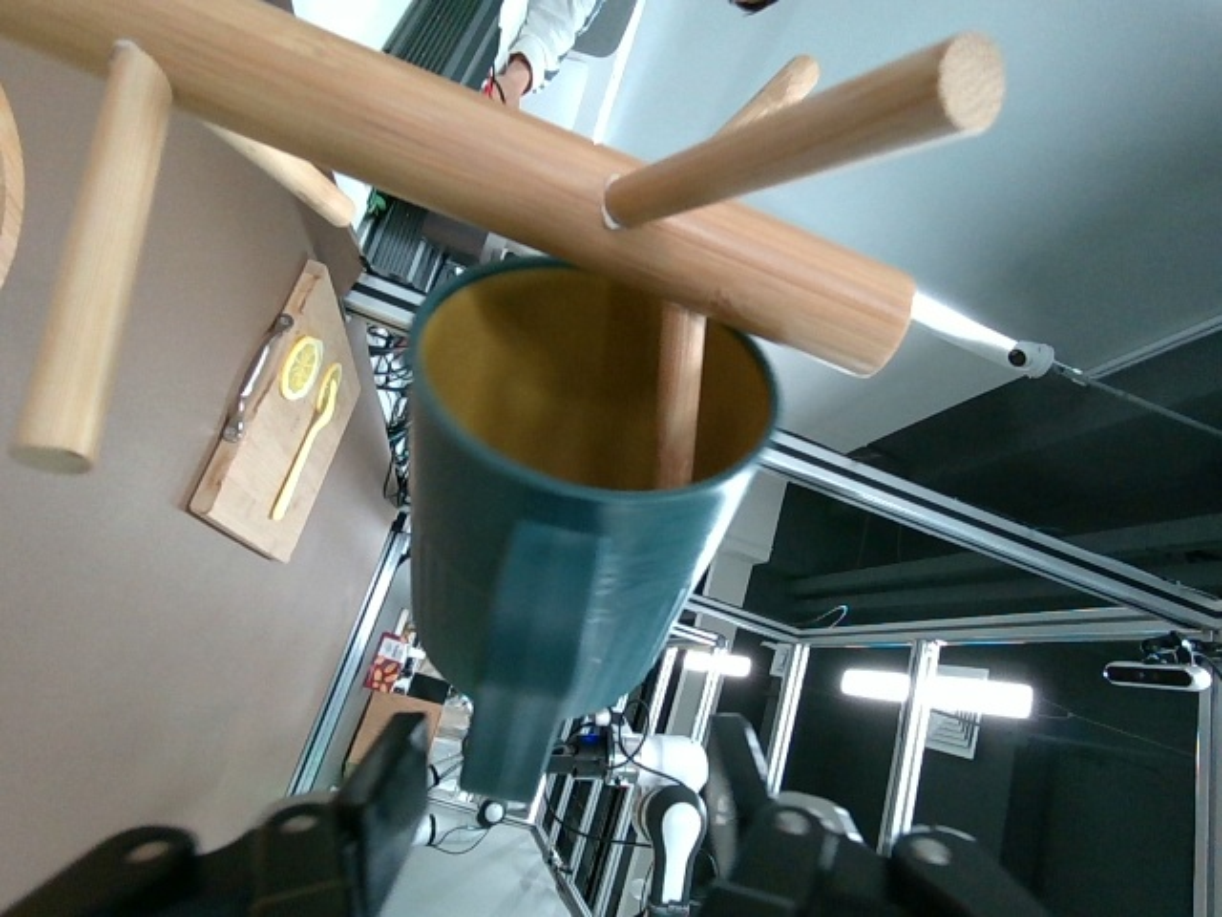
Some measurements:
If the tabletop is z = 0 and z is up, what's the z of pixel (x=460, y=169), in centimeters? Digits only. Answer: 19
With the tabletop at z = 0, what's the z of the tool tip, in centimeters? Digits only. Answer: 26
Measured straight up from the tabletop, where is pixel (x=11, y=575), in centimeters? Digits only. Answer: 0
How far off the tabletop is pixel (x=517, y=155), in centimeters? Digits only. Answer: 20
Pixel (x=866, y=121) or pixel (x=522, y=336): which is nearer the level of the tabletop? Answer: pixel (x=522, y=336)
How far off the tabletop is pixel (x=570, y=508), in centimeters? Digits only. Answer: 23
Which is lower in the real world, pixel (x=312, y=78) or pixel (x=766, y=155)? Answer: pixel (x=312, y=78)
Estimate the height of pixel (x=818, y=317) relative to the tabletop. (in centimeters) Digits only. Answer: 27
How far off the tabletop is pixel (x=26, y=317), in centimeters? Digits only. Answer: 0
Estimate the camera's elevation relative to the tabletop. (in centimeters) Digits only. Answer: 22
